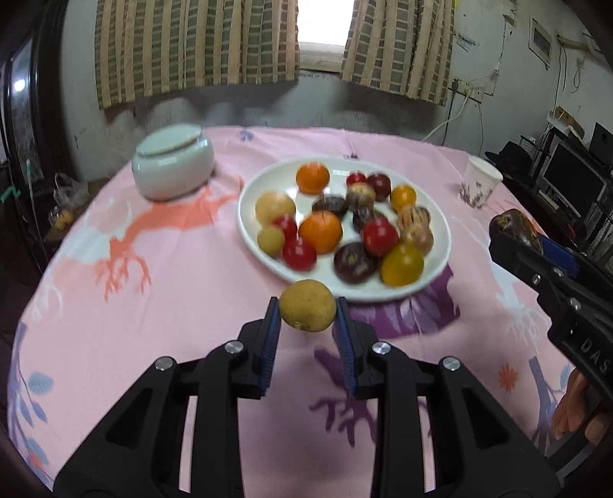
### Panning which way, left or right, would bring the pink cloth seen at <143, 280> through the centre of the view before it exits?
left

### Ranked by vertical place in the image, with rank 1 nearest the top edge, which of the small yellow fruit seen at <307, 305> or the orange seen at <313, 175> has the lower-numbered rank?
the orange

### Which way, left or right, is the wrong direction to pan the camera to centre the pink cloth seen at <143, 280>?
right

